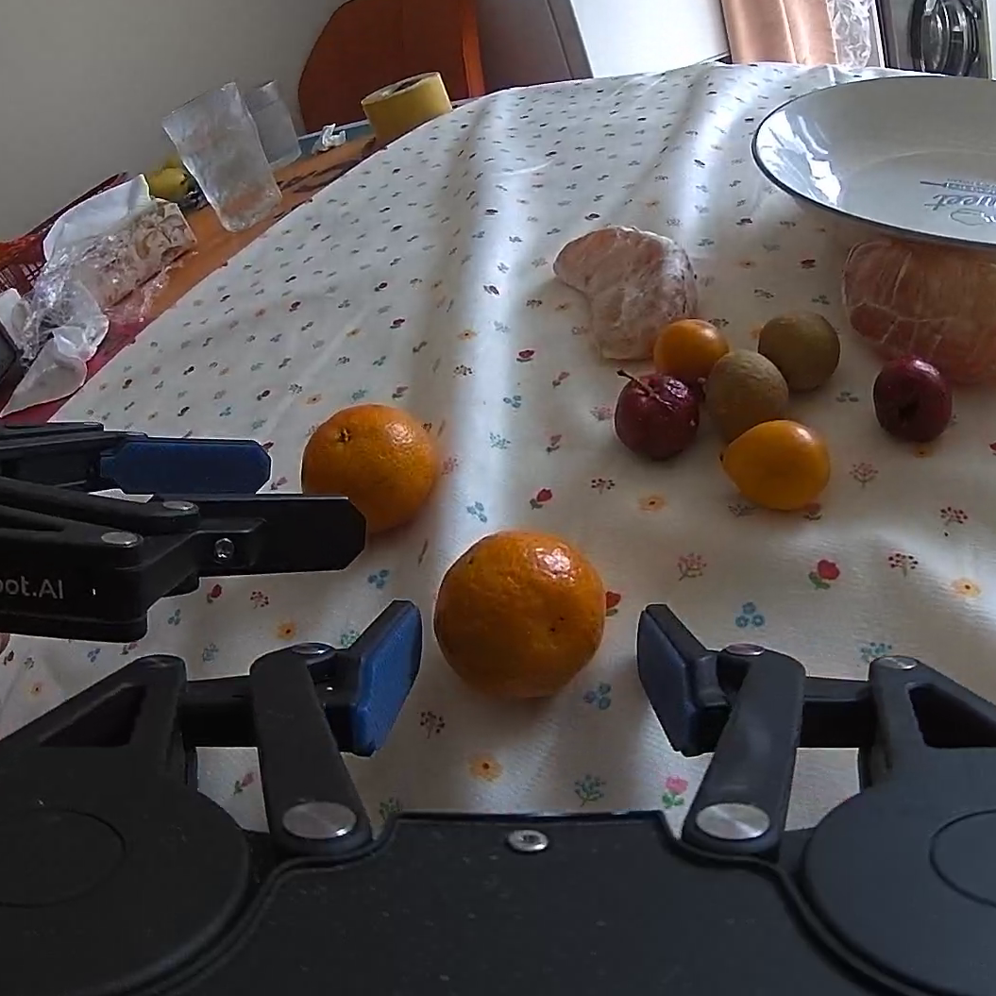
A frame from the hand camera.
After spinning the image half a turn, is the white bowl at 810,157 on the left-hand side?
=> yes
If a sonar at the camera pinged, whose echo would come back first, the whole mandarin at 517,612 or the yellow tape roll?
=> the whole mandarin
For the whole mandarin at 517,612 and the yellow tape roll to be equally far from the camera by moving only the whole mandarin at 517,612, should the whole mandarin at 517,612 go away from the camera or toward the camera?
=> away from the camera
